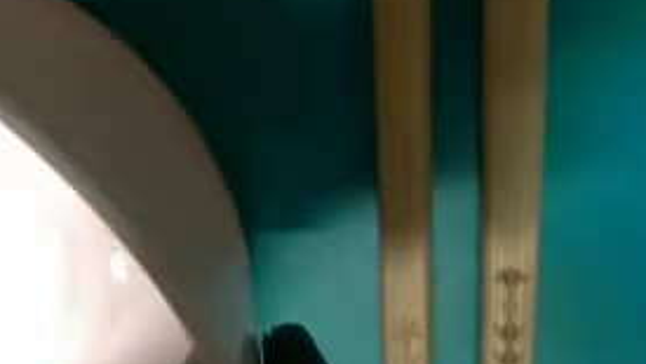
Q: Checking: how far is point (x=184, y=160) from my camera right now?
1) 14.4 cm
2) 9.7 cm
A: 2) 9.7 cm
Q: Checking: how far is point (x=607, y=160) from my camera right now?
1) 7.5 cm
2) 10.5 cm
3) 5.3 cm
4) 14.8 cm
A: 2) 10.5 cm
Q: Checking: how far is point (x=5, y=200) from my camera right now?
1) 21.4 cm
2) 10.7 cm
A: 2) 10.7 cm
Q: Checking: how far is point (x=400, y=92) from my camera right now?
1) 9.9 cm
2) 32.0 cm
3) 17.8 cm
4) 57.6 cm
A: 1) 9.9 cm
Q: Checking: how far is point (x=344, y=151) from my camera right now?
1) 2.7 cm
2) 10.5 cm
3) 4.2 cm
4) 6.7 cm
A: 2) 10.5 cm
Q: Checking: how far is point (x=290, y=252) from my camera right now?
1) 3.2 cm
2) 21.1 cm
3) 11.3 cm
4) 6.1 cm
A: 3) 11.3 cm
